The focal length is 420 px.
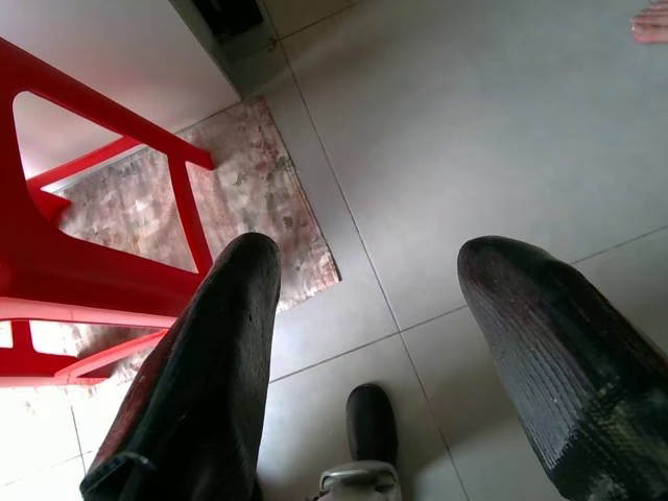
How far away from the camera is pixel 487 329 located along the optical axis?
0.091 metres

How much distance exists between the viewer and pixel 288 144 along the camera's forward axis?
0.743 metres

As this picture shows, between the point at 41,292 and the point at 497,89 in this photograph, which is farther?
the point at 497,89

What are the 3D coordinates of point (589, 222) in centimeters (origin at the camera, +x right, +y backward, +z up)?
(39.2, -65.3, 4.2)

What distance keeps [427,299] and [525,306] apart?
0.609 metres

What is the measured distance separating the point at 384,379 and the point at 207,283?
0.621 metres

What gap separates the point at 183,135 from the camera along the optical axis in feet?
2.551

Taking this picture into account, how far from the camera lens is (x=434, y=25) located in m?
0.813

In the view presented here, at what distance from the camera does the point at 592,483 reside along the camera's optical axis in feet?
0.203

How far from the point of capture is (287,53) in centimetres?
78.7

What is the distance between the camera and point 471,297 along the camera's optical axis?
0.097 m

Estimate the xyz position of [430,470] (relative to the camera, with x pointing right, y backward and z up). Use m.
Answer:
(0.140, -0.625, -0.323)

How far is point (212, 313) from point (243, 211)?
2.246 ft

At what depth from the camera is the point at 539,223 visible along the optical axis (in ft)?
2.169

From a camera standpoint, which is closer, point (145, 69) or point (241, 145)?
point (145, 69)

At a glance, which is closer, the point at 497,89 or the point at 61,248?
the point at 61,248

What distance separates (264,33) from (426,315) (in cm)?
59.9

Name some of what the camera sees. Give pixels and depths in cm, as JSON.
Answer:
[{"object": "stool", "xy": [63, 271], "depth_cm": 36.7}]
